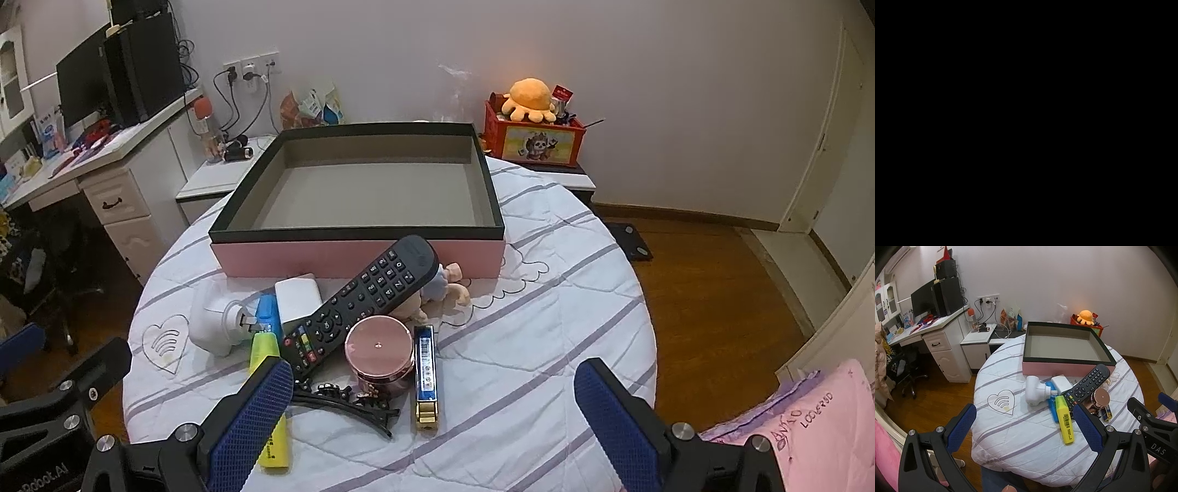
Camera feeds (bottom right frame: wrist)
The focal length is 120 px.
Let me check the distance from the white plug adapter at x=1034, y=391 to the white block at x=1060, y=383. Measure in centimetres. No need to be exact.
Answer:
Roughly 8 cm.
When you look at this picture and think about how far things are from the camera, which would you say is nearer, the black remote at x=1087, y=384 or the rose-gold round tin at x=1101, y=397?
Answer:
The rose-gold round tin.
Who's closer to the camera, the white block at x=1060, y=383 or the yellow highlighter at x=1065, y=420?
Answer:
The yellow highlighter.
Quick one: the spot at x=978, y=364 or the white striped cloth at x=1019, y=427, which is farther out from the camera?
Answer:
The spot at x=978, y=364.
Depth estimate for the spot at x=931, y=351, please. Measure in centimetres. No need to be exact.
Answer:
Roughly 87 cm.
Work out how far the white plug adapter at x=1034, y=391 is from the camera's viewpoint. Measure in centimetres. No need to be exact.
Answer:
Roughly 23 cm.
